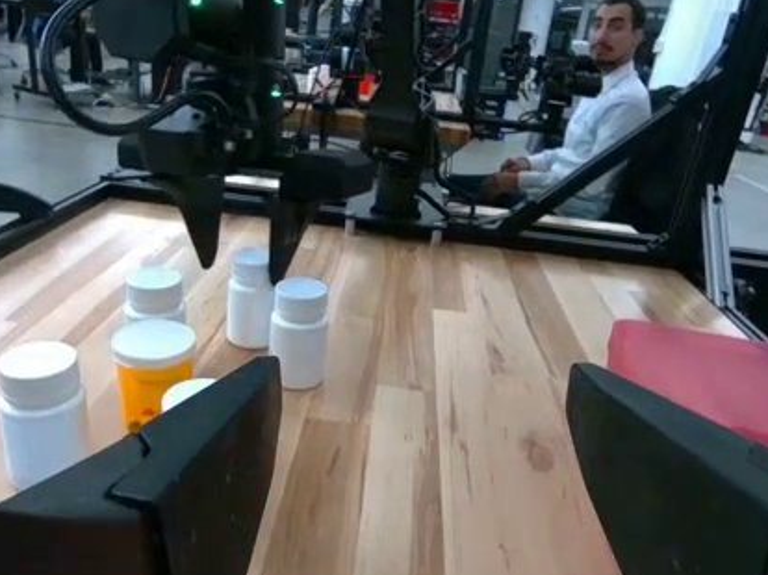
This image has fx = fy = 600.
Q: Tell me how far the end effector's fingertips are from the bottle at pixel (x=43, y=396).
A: Estimated at 25.1 cm.
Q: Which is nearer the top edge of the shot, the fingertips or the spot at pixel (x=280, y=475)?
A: The fingertips are nearer the top of the shot than the spot at pixel (x=280, y=475).
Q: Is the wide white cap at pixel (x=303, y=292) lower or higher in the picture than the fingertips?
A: In the picture, the wide white cap at pixel (x=303, y=292) appears higher than the fingertips.
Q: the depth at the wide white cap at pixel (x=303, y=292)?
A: I'd say 40.8 cm.
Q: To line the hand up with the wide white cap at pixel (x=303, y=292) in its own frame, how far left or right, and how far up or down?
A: Move 6.2 cm to the left and 8.6 cm down.
